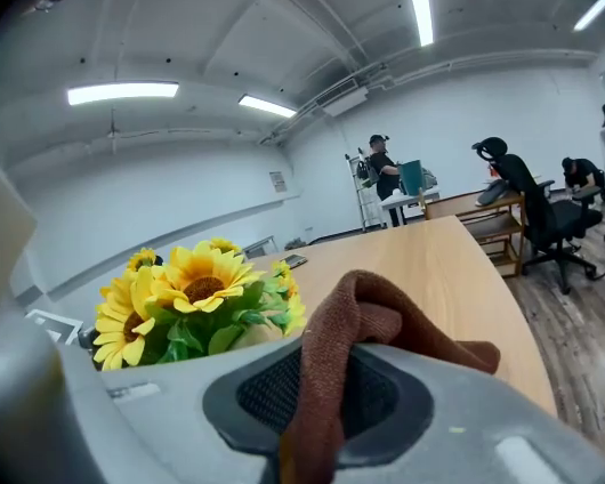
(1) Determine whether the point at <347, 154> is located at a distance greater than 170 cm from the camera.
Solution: yes
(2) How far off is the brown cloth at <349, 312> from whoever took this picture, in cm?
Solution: about 8.5 cm
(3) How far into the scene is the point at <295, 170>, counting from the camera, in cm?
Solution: about 473.8 cm
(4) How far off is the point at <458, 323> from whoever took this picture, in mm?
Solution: about 136 mm
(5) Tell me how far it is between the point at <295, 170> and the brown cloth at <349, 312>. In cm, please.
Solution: about 509.7 cm
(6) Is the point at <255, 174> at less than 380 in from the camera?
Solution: yes
